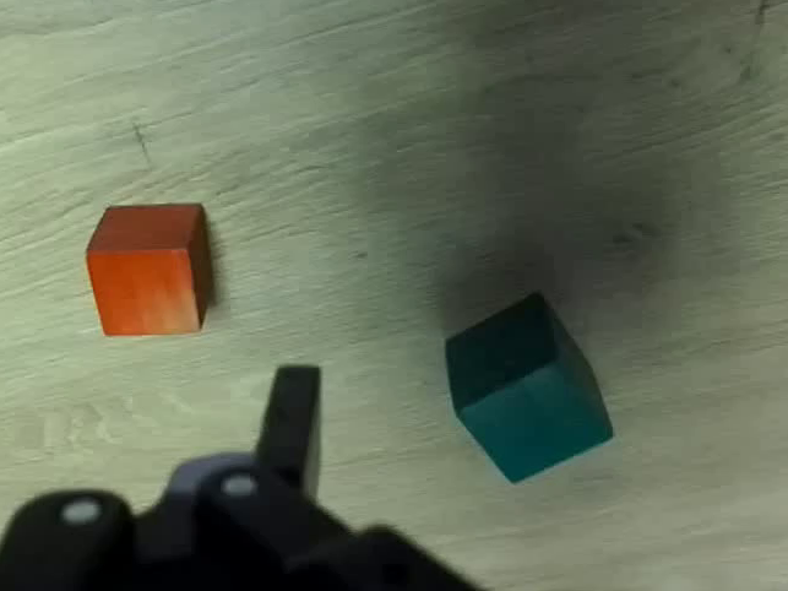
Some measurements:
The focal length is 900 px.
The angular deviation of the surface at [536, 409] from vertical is 84°.
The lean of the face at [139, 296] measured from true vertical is 88°.
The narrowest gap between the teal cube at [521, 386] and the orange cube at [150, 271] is 0.104 m.
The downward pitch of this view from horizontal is 58°.
